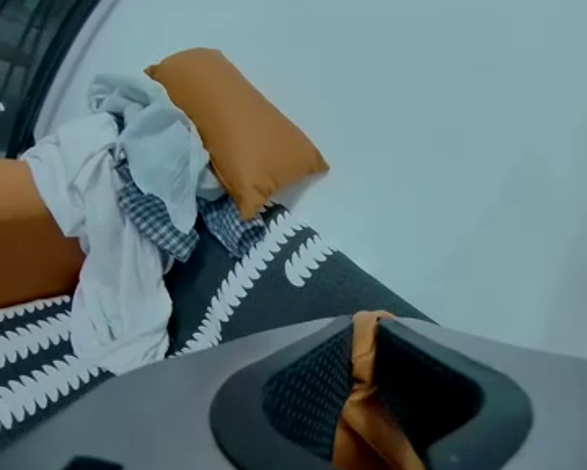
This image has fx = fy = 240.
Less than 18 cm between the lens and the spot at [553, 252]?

no

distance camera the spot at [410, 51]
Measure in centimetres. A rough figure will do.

37 cm

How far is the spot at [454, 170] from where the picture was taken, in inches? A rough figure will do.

15 in

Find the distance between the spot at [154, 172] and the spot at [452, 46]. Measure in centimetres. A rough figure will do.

58 cm

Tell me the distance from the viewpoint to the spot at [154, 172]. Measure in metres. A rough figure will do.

0.31 m

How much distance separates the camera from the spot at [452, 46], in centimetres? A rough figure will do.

34 cm

